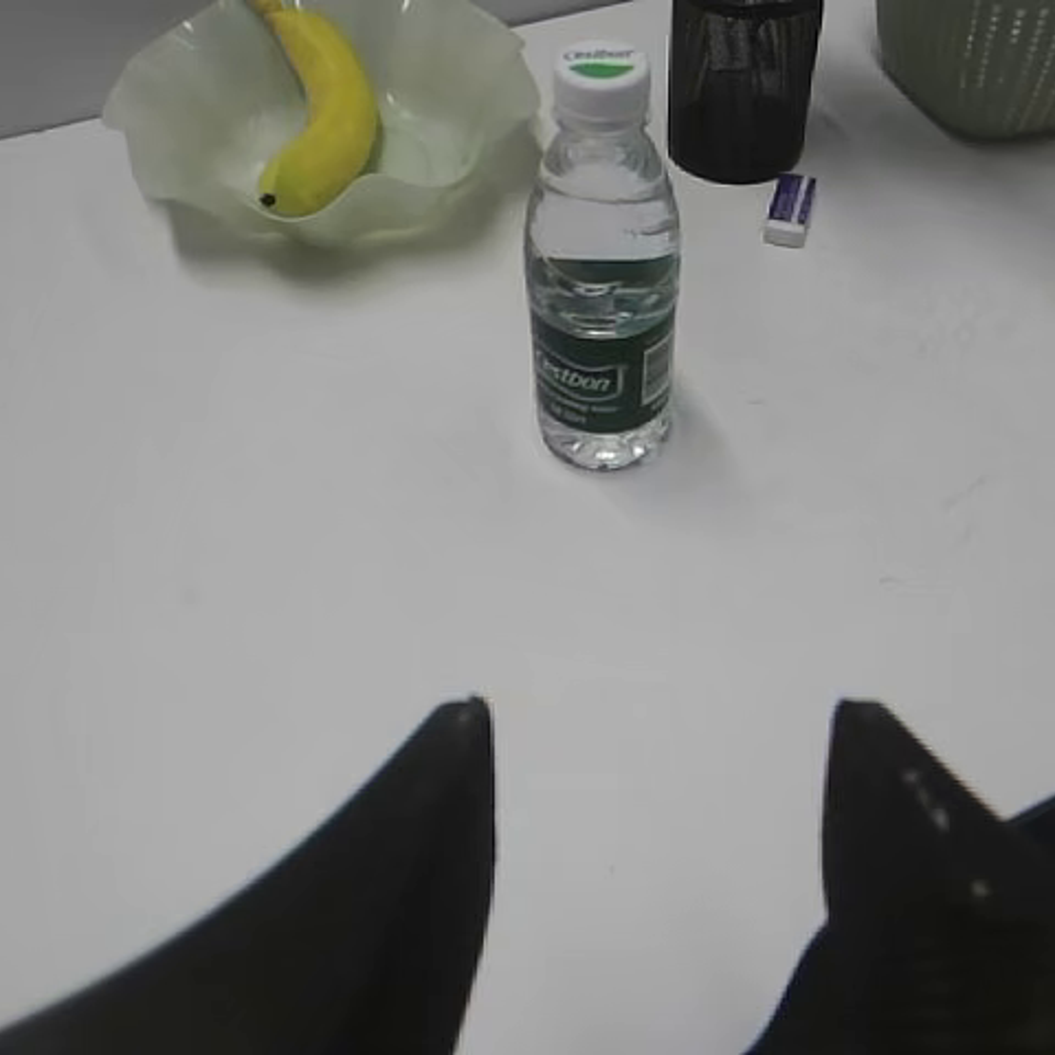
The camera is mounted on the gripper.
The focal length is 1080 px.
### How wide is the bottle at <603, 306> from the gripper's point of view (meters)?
0.054 m.

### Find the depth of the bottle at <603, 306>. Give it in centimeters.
38.1 cm.

